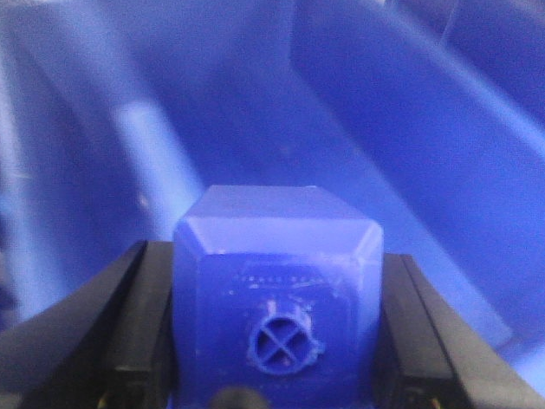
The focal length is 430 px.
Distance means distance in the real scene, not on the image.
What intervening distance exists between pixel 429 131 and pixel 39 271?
0.338 meters

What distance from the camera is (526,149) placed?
12.63 inches

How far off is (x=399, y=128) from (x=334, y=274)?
385 mm

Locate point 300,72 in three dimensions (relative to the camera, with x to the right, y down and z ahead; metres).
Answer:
(0.037, -0.176, 0.561)

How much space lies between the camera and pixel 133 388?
0.248 ft

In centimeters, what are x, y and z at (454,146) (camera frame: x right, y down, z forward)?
(16.1, -5.1, 38.0)

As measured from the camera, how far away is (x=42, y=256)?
250 mm

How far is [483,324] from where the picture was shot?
40.1 cm

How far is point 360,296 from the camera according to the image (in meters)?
0.083

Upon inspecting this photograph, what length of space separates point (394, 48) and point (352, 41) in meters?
0.063

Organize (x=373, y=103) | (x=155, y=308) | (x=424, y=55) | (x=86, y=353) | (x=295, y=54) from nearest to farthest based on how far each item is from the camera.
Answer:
(x=86, y=353), (x=155, y=308), (x=424, y=55), (x=373, y=103), (x=295, y=54)

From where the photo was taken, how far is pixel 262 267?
80 millimetres

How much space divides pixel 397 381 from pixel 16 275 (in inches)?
9.79

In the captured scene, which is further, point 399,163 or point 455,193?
point 399,163

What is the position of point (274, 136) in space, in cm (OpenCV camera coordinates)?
(0.2, -8.5, 52.7)

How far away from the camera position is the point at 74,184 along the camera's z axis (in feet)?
1.347

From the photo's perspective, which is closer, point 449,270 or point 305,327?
point 305,327

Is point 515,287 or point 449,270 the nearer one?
point 515,287

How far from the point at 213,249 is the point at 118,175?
1.445 ft

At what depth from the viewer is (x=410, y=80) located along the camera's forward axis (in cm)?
39.7

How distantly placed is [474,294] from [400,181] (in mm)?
132

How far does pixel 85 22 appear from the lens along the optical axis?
41.9 cm

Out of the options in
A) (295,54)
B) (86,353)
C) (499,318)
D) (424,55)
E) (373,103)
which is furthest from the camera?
(295,54)
